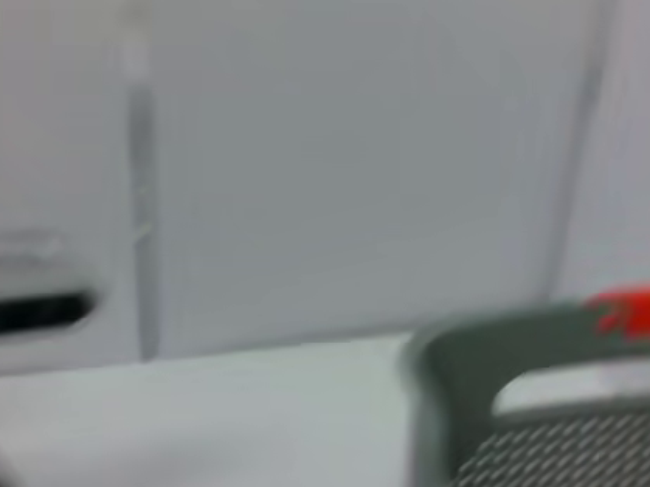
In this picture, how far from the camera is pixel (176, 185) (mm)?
735 millimetres
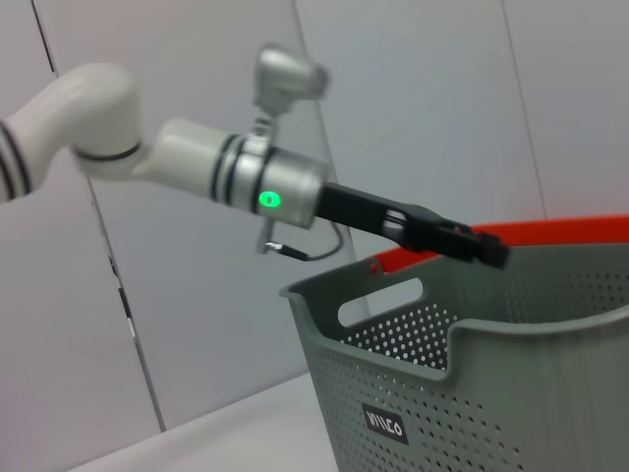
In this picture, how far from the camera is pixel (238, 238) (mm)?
903 millimetres
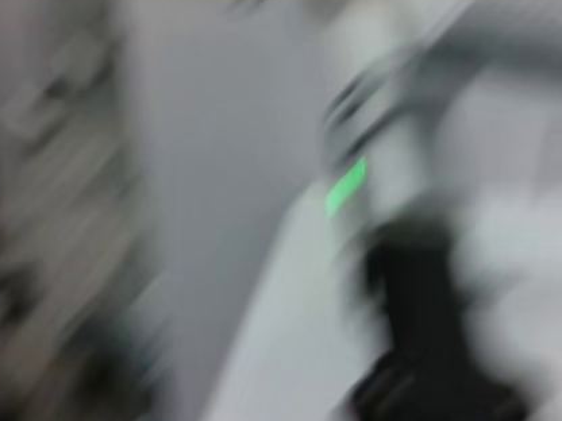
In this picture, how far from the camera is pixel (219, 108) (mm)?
810 millimetres
